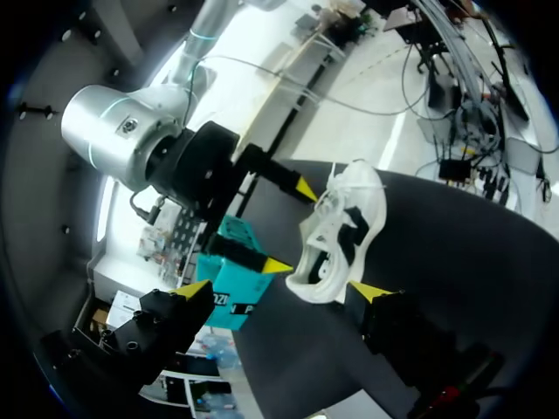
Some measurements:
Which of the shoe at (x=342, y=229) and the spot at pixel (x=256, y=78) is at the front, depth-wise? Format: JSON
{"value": "shoe at (x=342, y=229)"}
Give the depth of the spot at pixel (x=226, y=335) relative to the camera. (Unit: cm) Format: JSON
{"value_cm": 199}
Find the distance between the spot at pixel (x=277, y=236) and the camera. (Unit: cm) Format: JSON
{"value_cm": 60}
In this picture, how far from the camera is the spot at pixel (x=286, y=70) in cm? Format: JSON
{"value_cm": 222}
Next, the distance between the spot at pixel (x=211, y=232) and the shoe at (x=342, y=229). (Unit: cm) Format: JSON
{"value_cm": 20}
